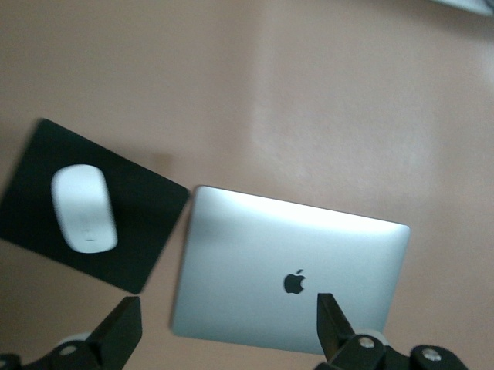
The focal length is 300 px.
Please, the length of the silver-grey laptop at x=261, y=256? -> ~0.304 m
